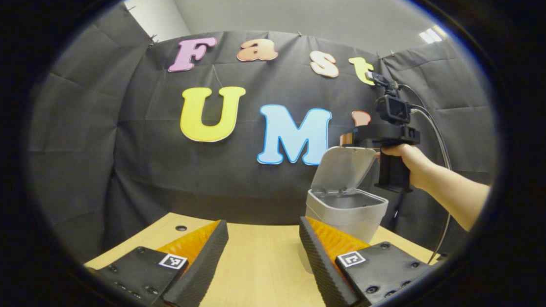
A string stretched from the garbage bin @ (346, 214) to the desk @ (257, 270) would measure 35.6 cm.
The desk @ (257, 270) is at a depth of 38.0 cm.
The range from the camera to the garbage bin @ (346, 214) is 33.1 cm.
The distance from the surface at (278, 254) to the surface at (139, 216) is 91.3 cm.
